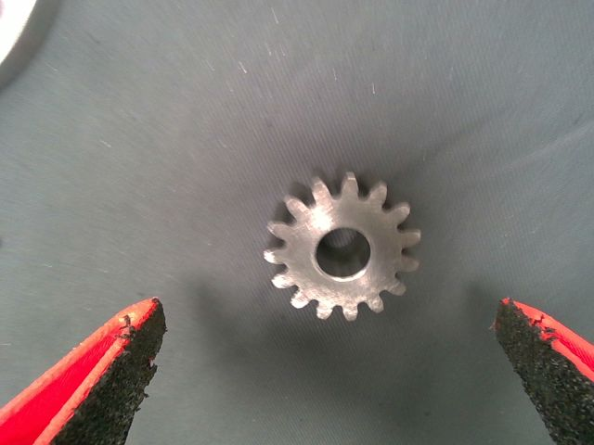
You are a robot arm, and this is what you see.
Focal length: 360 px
Find the distance between the point at (12, 244) and the camera. Report lengths in inches. Just the number.
=> 4.6
Find the distance between the point at (550, 152) and the camera. Report lengths in inches. Just the number.
=> 4.3
Find the distance between the point at (248, 249) and the camera. Report lengths in inches. Just the number.
=> 4.6
Find the distance between the point at (514, 31) and the camera. Report lengths in inches. Just the number.
=> 3.9
